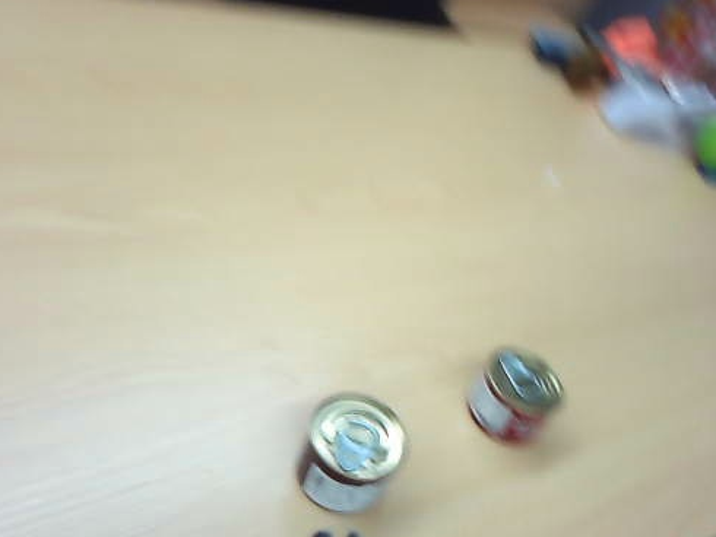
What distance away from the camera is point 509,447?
0.437 metres

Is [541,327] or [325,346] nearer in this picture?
[325,346]

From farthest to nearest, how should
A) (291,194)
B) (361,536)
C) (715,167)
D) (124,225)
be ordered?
(715,167)
(291,194)
(124,225)
(361,536)

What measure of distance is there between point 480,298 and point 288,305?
0.560 feet

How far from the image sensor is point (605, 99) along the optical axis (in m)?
1.020

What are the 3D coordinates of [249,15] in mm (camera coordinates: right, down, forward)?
(-142, -333, 901)

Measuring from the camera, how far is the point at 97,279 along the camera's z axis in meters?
0.456

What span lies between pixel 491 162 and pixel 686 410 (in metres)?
0.364

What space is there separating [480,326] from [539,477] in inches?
5.53

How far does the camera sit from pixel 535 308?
1.868ft

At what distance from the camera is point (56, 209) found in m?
0.500

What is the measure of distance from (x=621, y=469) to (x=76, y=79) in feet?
1.907

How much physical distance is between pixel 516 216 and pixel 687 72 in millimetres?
615

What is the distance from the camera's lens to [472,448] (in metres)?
0.427

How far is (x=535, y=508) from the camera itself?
40.4cm

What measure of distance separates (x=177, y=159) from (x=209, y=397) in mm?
265

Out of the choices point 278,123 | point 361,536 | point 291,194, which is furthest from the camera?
point 278,123

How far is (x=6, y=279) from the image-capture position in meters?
0.436

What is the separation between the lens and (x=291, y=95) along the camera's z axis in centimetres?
75.5

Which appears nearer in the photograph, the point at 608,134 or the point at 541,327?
the point at 541,327

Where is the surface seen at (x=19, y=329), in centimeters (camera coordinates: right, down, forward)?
(-20.0, 3.6, 40.8)

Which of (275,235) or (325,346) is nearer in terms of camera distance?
(325,346)

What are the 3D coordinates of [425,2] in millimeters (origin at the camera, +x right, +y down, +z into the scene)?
(145, -563, 1422)
